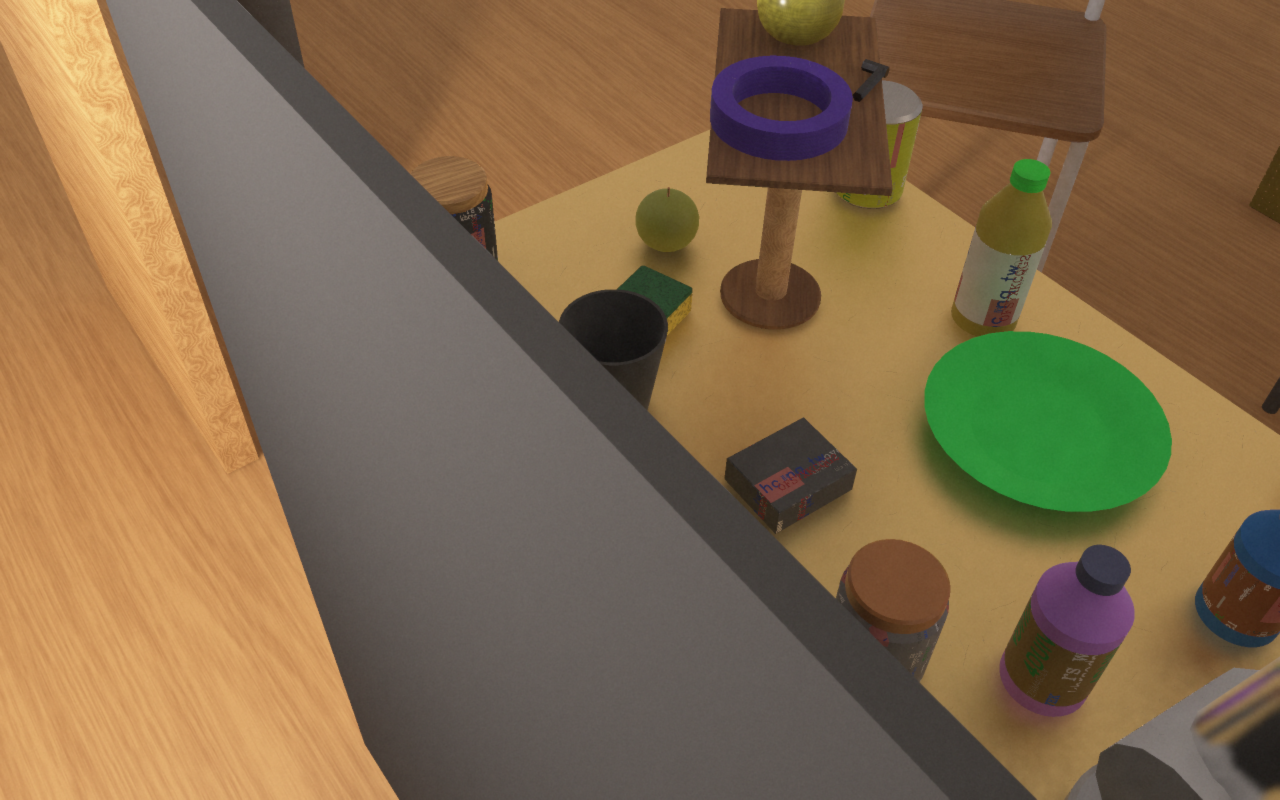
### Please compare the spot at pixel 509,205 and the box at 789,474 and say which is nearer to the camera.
The box at 789,474

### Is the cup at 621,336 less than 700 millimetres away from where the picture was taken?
No

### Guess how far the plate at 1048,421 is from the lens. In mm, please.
About 981 millimetres

